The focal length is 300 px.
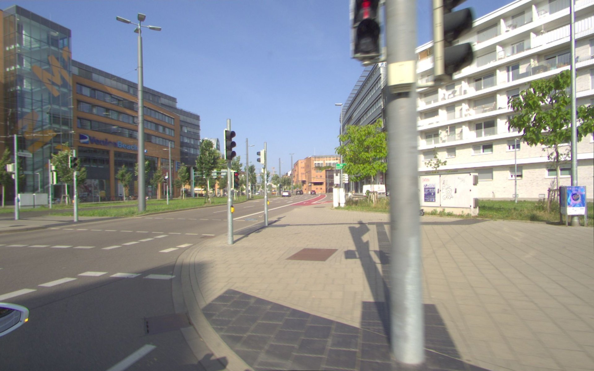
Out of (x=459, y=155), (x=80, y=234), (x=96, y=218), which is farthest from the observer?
(x=459, y=155)

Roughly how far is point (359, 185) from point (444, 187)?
197ft

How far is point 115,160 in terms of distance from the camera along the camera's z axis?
65437 millimetres

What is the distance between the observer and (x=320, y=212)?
18245 millimetres

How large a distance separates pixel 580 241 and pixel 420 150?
7.75m

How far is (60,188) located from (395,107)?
68182 millimetres

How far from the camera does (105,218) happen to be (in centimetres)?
1614

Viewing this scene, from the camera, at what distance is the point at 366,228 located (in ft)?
35.1

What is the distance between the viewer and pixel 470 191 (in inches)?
514

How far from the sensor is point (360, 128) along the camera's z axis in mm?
20074

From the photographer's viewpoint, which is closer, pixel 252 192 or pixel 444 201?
pixel 444 201

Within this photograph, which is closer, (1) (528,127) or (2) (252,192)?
(1) (528,127)

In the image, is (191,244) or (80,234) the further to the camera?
(80,234)

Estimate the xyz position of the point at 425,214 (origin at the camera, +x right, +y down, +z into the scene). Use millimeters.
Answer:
(1123, 195, 2662)

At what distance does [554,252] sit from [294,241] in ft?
19.6

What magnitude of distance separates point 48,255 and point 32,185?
2219 inches

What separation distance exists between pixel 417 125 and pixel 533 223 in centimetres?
1114

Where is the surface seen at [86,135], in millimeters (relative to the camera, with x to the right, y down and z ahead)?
(-41192, -10375, 59192)

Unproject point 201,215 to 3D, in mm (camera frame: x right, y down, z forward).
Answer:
(-5700, 1417, 17993)

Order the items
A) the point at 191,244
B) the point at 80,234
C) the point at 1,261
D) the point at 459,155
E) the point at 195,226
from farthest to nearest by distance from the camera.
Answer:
1. the point at 459,155
2. the point at 195,226
3. the point at 80,234
4. the point at 191,244
5. the point at 1,261

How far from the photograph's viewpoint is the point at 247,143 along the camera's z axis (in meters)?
49.9

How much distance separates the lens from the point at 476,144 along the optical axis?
38.1 meters

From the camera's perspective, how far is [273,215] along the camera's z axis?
18.4 metres
